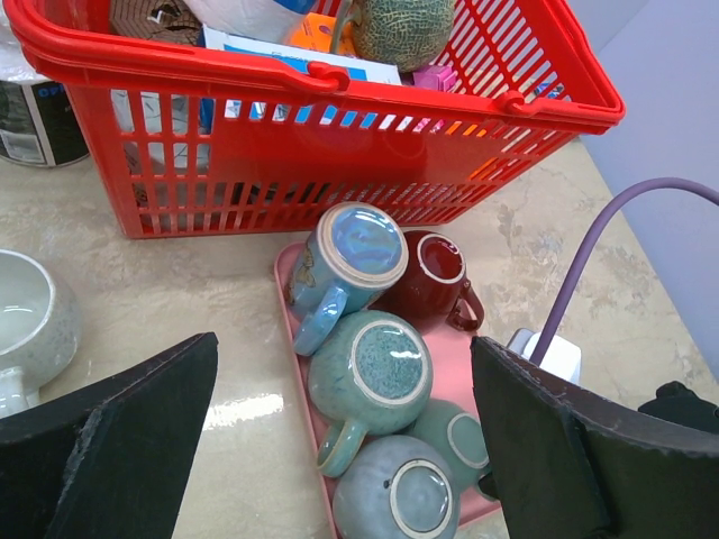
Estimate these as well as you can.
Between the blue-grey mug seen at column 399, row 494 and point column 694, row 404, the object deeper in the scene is the blue-grey mug seen at column 399, row 494.
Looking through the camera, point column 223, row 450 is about 361 millimetres away.
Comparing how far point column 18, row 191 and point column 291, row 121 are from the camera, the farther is point column 18, row 191.
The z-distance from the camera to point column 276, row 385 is 402 millimetres.
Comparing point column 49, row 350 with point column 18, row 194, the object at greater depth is point column 18, row 194.
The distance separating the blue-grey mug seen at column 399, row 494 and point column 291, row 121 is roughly 272 millimetres.
